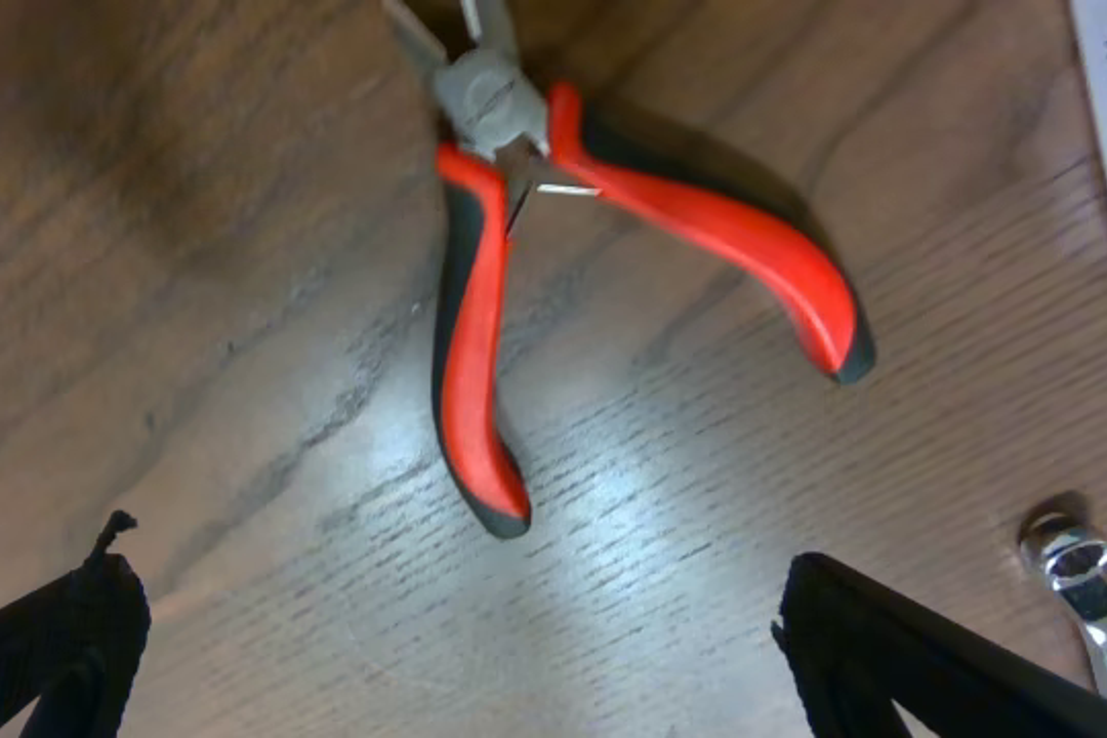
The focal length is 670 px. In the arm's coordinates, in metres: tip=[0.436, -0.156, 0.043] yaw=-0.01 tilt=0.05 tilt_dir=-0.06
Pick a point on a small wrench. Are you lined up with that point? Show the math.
Small wrench: at (1062, 546)
Spot straight below the gripper: (447, 457)
Error right in the picture: about 0.146 m
Error up in the picture: about -0.033 m
Picture right, in the arm's axes = (cos(yaw), sin(yaw)) = (cos(-0.01), sin(-0.01)) = (1.000, -0.010)
Picture up, in the arm's axes = (-sin(yaw), cos(yaw)) = (0.010, 1.000)
Move = error right * picture right + error up * picture up = 0.146 * (1.000, -0.010) + (-0.033) * (0.010, 1.000) = (0.146, -0.034) m
New position = tip + move = (0.436, -0.156) + (0.146, -0.034) = (0.582, -0.190) m
Length of the move = sqrt(0.146^2 + (-0.034)^2) = 0.150 m
Lined up (within 0.02 m)? 0.150 >= 0.02, so no
